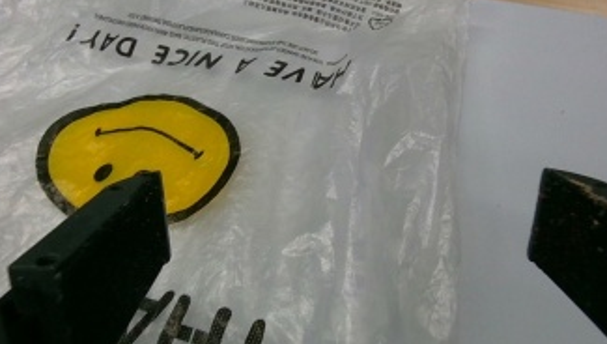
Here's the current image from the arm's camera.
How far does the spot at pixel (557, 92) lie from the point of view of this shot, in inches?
9.4
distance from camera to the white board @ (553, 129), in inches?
8.7
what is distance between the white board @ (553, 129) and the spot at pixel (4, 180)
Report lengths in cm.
30.4
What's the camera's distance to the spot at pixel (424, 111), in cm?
22.5
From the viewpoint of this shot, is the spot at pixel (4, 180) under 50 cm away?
yes
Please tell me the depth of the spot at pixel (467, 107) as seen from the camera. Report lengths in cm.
23.5
